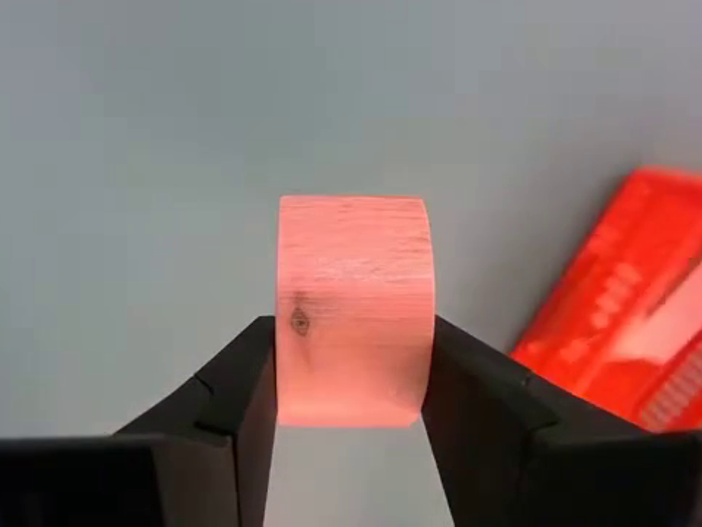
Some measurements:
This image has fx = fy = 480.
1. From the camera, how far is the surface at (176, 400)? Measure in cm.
It's about 6.5 cm away.
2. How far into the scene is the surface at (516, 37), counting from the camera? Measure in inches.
The depth is 7.1 in.
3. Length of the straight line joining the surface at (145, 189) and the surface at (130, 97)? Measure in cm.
Straight line: 3.7 cm.
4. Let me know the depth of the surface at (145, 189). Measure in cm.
19.0 cm or so.
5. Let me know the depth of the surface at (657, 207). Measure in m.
I'd estimate 0.195 m.
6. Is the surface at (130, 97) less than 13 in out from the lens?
Yes
